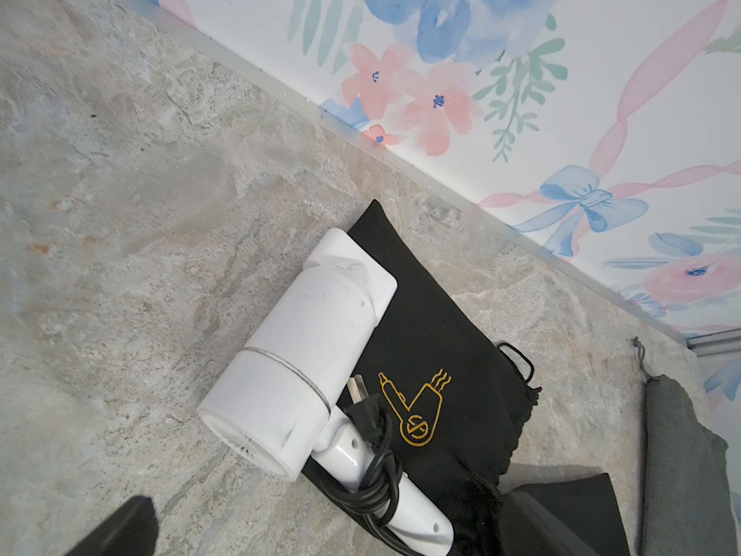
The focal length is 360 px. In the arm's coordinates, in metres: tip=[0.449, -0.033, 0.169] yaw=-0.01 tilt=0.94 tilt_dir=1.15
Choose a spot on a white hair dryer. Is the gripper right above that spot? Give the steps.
White hair dryer: pixel (268, 409)
Where the gripper would land: (210, 476)
Offset right in the picture ≈ 0.012 m
Offset up in the picture ≈ 0.032 m
Picture right, in the arm's axes = (cos(yaw), sin(yaw)) = (cos(-0.01), sin(-0.01)) = (1.000, -0.010)
Picture up, in the arm's axes = (-sin(yaw), cos(yaw)) = (0.010, 1.000)
Move = offset right × picture right + offset up × picture up = 0.012 × (1.000, -0.010) + 0.032 × (0.010, 1.000) = (0.012, 0.032) m
Target = tip + move = (0.449, -0.033) + (0.012, 0.032) = (0.461, -0.001) m
Length of the move = √(0.012² + 0.032²) = 0.034 m
Lined up (within 0.02 m)? 0.034 ≥ 0.02, so no
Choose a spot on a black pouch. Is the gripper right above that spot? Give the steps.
Black pouch: pixel (461, 400)
Where the gripper would land: (210, 476)
Offset right in the picture ≈ 0.207 m
Offset up in the picture ≈ 0.052 m
Picture right, in the arm's axes = (cos(yaw), sin(yaw)) = (cos(-0.01), sin(-0.01)) = (1.000, -0.010)
Picture up, in the arm's axes = (-sin(yaw), cos(yaw)) = (0.010, 1.000)
Move = offset right × picture right + offset up × picture up = 0.207 × (1.000, -0.010) + 0.052 × (0.010, 1.000) = (0.208, 0.050) m
Target = tip + move = (0.449, -0.033) + (0.208, 0.050) = (0.657, 0.017) m
Length of the move = √(0.208² + 0.050²) = 0.214 m
Lined up (within 0.02 m)? 0.214 ≥ 0.02, so no
